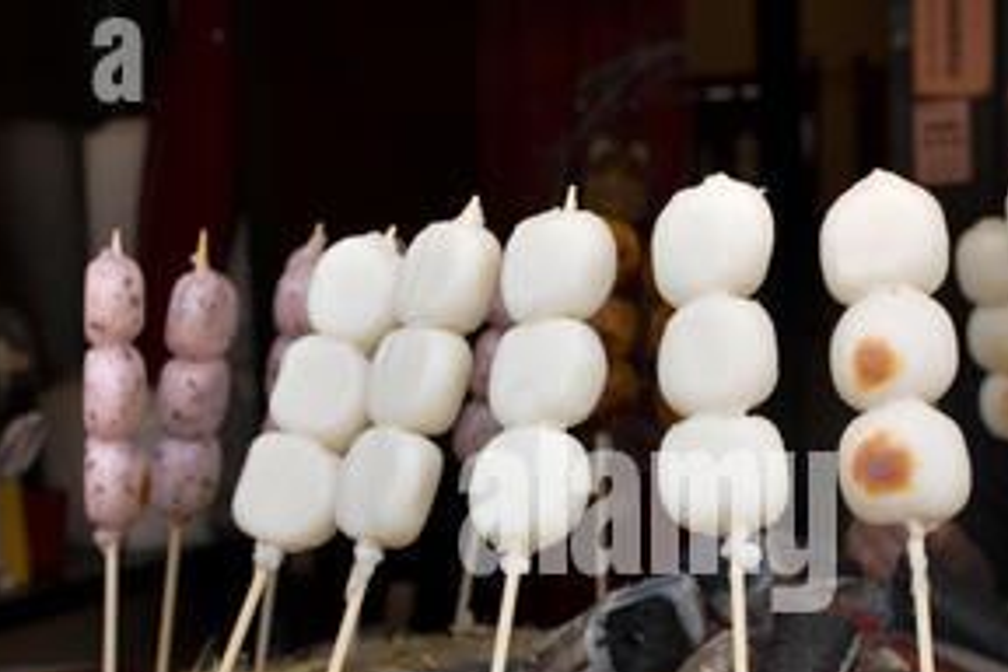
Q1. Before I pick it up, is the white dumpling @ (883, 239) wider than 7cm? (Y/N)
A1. N

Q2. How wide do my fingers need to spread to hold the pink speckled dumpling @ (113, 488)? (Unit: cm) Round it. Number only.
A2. 3

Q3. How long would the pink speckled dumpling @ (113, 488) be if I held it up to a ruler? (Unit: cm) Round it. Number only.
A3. 4

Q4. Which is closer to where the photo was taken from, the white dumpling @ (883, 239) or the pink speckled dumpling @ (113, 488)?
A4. white dumpling

